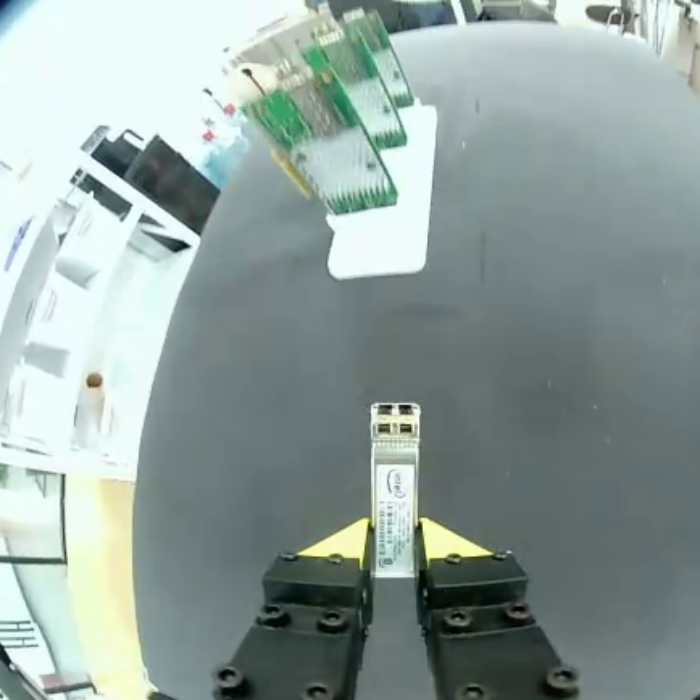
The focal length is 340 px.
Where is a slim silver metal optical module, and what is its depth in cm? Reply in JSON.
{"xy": [394, 420], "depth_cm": 10.8}
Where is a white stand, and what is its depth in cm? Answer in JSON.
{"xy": [379, 242], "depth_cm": 25.2}
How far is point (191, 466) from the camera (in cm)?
27.0
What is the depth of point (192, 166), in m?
1.233
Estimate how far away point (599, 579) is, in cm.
15.3
